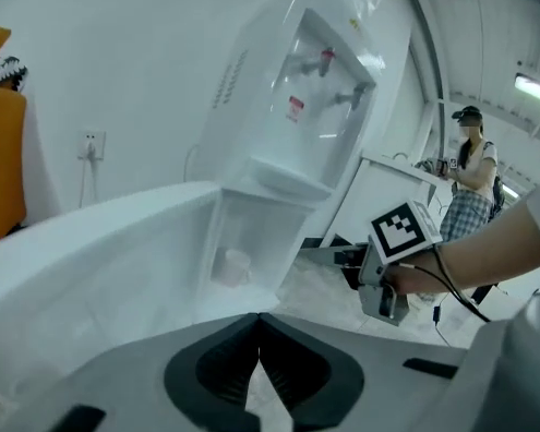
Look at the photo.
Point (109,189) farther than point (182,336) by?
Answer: Close to 33.0 cm.
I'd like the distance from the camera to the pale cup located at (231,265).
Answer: Maybe 46.0 cm.
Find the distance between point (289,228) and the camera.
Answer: It's about 46.6 cm away.
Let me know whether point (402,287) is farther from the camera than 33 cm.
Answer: no
